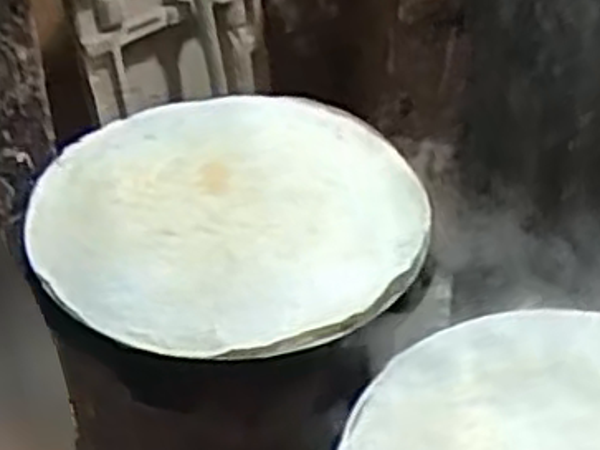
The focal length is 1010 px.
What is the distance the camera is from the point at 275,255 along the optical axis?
0.963m

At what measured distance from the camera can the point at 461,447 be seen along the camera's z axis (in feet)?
2.516

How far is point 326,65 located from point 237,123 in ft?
2.715

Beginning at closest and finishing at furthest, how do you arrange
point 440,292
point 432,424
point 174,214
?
point 432,424
point 440,292
point 174,214

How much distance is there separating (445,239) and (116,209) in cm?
33.7

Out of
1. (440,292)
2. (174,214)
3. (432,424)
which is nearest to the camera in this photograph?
(432,424)

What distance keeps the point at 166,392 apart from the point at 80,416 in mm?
94

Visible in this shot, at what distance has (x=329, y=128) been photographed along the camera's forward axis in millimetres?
1102

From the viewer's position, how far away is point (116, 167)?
1.067 meters

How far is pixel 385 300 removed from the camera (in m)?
0.886

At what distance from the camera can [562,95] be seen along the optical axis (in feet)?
4.928

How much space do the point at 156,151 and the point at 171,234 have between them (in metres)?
0.147

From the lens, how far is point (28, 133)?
5.069 feet

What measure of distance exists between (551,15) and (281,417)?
781 mm

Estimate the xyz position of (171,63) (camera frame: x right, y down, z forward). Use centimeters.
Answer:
(-22.0, -27.1, 175.4)

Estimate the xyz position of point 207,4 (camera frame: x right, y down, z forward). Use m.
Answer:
(-0.158, -0.371, 1.761)

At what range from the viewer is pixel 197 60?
1.773 metres

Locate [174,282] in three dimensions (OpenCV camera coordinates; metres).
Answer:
(-0.117, 0.054, 0.940)

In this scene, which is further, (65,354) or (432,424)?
(65,354)

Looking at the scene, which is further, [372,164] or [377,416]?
[372,164]

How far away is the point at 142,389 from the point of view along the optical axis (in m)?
0.898

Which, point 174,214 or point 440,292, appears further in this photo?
point 174,214

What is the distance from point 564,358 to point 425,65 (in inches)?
42.59
